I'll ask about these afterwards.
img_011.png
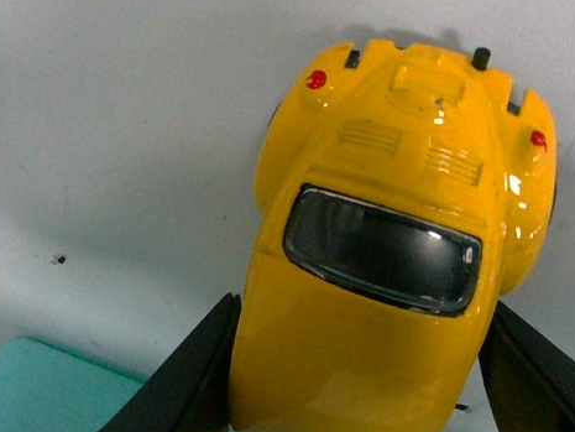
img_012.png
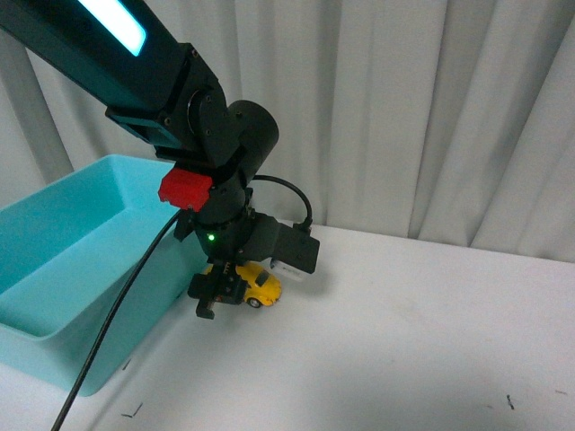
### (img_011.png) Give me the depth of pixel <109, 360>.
182 millimetres

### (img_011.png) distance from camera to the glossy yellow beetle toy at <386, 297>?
70 millimetres

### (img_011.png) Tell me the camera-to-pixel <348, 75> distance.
81 millimetres

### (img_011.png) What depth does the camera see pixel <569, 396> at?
69 millimetres

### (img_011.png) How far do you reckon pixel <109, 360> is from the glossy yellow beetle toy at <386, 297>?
143 millimetres

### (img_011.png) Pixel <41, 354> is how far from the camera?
171 millimetres

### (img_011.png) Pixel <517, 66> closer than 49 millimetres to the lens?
nope

